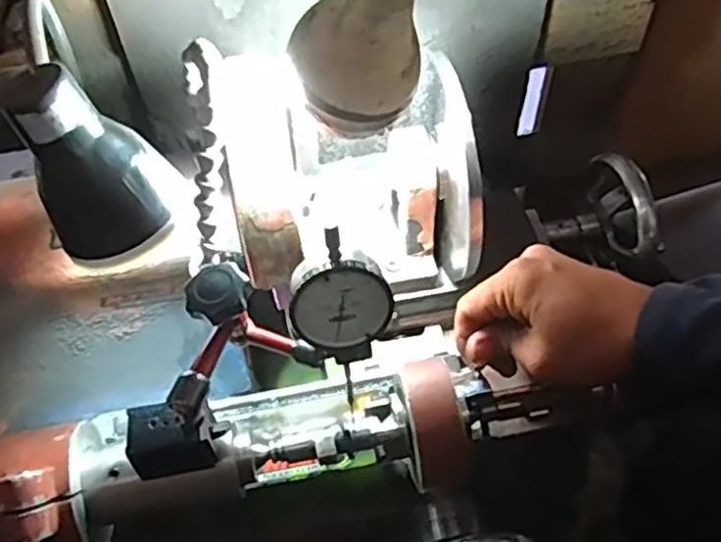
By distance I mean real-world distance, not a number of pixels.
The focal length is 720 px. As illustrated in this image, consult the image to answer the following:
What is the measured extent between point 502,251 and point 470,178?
498mm

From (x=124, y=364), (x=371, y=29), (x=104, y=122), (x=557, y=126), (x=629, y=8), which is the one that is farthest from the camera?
(x=557, y=126)

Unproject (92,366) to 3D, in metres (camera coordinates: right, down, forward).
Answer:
(-0.227, 0.081, 0.609)

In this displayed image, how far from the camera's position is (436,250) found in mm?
606

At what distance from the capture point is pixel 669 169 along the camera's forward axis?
56.48 inches

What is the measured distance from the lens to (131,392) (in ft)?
2.06

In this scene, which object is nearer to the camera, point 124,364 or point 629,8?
point 124,364

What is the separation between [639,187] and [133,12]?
500mm

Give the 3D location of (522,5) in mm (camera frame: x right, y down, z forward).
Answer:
(171, -281, 754)

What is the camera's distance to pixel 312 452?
0.45m

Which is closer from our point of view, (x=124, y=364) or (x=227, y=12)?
(x=124, y=364)

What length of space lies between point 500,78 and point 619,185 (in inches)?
9.97

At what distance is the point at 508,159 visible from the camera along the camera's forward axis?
0.95 metres

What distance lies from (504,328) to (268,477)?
0.19 m

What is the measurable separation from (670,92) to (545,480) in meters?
0.77

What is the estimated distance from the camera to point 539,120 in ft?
3.12

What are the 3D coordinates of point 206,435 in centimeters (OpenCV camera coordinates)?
(-8.8, 9.4, 40.9)

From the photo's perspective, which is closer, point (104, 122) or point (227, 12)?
point (104, 122)

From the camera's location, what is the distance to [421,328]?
2.140 ft

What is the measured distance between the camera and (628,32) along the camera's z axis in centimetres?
84.4

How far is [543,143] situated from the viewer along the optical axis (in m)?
0.97

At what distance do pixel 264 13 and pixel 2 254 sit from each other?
14.14 inches

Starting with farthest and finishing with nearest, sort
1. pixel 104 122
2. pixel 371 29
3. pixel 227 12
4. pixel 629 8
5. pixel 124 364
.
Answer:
pixel 629 8 > pixel 227 12 > pixel 124 364 > pixel 104 122 > pixel 371 29
